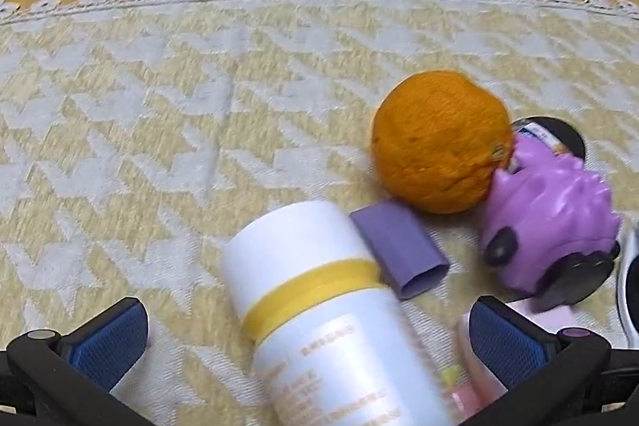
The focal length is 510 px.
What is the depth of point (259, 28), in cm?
26.7
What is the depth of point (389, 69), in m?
0.252
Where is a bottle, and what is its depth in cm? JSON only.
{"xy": [328, 319], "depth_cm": 12.4}
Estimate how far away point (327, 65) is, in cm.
25.0
